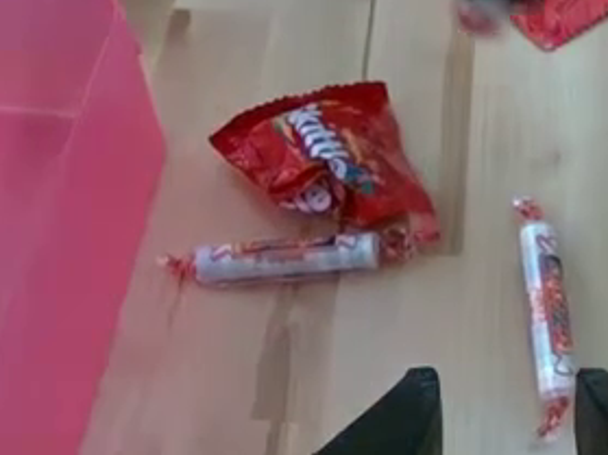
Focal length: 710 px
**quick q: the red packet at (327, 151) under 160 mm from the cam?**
no

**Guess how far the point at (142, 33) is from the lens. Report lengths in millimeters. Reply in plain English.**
Around 325 mm.

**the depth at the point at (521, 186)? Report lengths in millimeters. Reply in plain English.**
That's 261 mm.

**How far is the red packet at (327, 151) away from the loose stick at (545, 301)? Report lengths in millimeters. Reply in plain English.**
It comes to 92 mm.

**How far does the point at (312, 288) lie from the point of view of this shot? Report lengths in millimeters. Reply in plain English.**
I'd estimate 256 mm.

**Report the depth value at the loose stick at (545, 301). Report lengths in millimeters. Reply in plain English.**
It's 228 mm away.

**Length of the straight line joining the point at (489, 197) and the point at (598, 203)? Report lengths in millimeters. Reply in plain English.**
Estimated: 41 mm.

